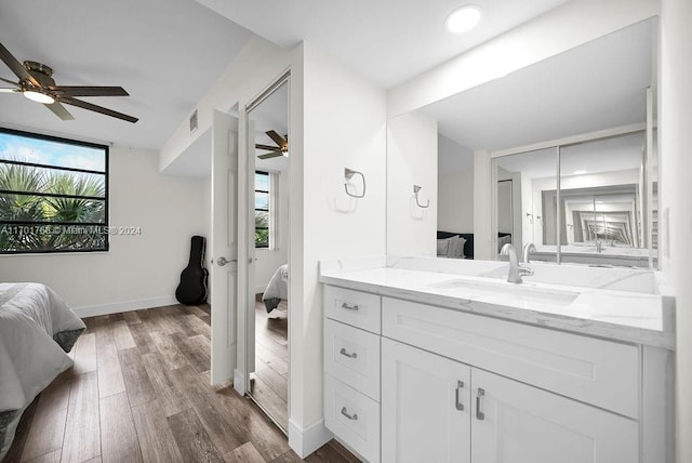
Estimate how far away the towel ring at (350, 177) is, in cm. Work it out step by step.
Edges: (355, 170), (355, 198)
Physical size ≈ 16.7 cm
Size in pixels = 198 − 170 = 28 px
Focal length ≈ 290 px
Distance = focal length × physical size ÷ size in pixels = 290 × 16.7 ÷ 28 = 173.0 cm
